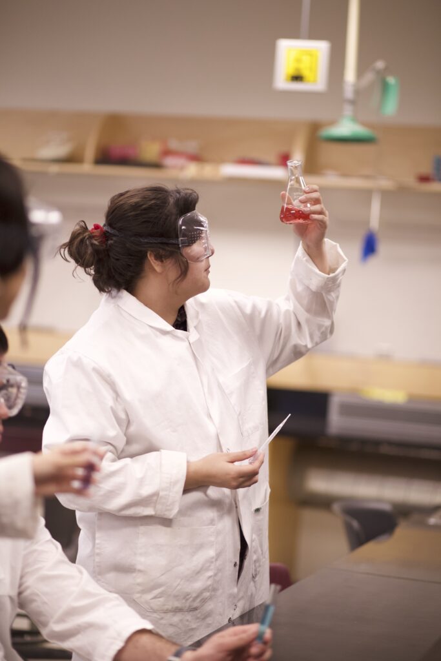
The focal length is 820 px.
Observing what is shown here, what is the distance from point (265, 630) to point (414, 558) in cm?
108

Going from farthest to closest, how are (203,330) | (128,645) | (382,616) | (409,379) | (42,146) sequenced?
(42,146)
(409,379)
(203,330)
(382,616)
(128,645)

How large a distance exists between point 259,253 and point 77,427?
3.86 meters

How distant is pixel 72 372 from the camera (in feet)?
6.15

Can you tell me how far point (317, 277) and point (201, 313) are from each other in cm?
32

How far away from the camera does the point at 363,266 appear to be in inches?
211

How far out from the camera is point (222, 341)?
218 centimetres

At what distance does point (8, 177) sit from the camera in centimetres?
101

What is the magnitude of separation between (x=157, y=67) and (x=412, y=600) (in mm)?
4569

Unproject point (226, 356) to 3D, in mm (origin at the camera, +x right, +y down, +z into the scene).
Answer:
(17, 69, 2164)

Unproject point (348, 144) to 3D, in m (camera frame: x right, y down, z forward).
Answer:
(0.84, -1.22, 5.38)

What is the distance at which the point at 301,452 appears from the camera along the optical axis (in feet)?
15.8

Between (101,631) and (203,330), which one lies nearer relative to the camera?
(101,631)

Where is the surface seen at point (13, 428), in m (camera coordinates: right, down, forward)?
(-1.13, 0.54, 4.52)

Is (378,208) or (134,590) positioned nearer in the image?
(134,590)

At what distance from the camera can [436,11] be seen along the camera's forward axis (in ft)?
17.1

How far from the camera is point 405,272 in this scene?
5.32 m

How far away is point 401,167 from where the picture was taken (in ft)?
17.4

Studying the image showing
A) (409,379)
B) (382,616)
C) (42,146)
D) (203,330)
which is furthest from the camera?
(42,146)

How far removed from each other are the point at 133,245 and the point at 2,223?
1.01 meters

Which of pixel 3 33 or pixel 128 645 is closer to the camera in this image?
pixel 128 645

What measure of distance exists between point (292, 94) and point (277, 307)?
11.7 feet

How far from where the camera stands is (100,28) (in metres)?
5.70
